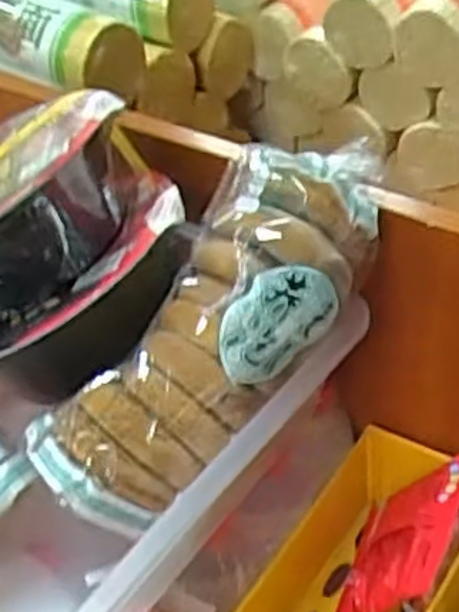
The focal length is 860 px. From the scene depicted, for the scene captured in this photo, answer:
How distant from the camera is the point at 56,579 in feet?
1.528

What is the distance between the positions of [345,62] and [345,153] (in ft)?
0.873

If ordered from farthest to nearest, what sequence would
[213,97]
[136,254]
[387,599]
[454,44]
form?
[213,97]
[454,44]
[387,599]
[136,254]

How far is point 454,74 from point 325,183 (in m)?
0.271

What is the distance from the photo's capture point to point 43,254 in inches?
18.15

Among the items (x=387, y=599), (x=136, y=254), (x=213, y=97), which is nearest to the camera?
(x=136, y=254)

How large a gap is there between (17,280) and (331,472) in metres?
0.258

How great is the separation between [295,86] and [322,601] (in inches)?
17.01

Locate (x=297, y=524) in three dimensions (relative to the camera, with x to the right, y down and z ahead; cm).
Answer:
(4.7, 15.1, 58.1)

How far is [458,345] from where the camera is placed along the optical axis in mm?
579

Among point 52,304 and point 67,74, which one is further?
point 67,74

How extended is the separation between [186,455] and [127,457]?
1.26 inches

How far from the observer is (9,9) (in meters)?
0.660

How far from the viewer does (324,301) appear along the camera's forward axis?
0.430 meters

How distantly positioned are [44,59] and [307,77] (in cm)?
21.9

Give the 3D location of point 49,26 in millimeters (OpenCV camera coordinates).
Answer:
(-124, -195, 633)

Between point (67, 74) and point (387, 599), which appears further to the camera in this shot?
point (67, 74)

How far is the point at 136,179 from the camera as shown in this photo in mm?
533

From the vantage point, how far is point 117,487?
1.370 feet

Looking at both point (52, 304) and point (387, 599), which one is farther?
point (387, 599)

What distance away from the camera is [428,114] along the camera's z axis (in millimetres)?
689

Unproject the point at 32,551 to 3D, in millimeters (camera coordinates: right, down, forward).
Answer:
(-108, 136, 478)

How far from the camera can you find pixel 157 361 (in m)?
0.450
